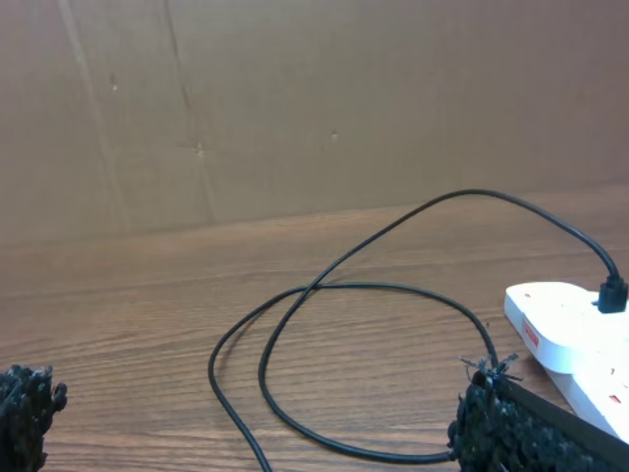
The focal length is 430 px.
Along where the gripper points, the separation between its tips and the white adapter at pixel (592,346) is 13.9 centimetres.
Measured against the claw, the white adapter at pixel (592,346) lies right.
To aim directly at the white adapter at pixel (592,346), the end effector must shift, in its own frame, down.
